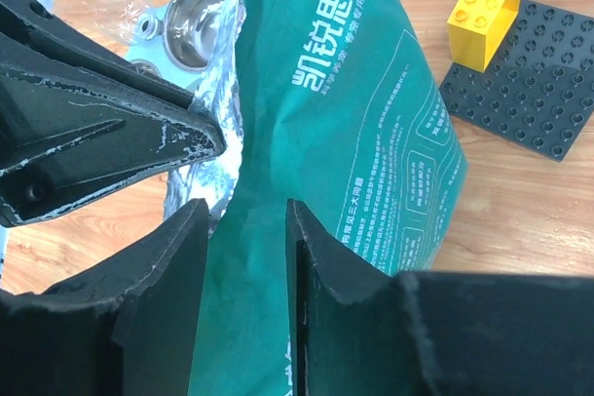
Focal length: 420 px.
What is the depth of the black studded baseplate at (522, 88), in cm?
37.6
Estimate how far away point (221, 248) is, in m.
0.150
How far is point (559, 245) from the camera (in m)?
0.376
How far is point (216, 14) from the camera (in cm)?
56.9
